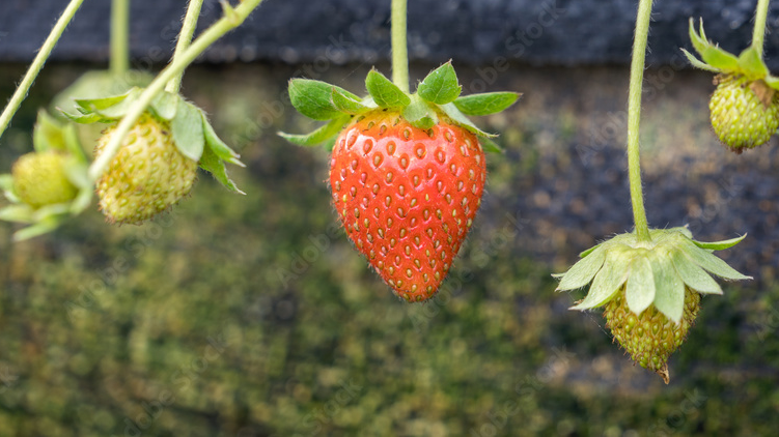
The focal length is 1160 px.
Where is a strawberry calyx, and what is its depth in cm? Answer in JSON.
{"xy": [393, 97], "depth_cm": 22.9}
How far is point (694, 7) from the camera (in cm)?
27.4
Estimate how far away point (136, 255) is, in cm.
31.8
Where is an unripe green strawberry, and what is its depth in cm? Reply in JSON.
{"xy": [143, 173], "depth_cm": 21.4}
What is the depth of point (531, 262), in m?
0.298
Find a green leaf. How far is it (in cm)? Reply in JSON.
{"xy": [668, 288], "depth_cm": 21.6}
